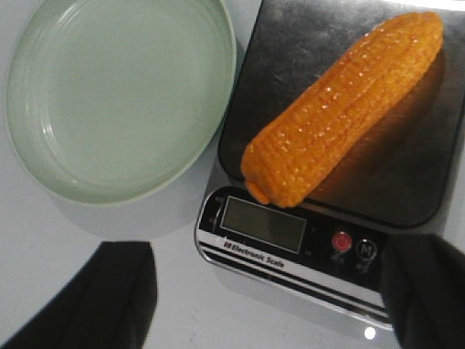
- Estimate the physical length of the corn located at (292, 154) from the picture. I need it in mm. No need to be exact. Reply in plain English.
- My estimate is 139 mm.
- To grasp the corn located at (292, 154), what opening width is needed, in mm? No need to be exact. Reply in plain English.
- Approximately 37 mm.
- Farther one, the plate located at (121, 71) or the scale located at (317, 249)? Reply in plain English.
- The plate is further away.
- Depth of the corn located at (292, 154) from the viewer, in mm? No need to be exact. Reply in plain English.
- About 235 mm.
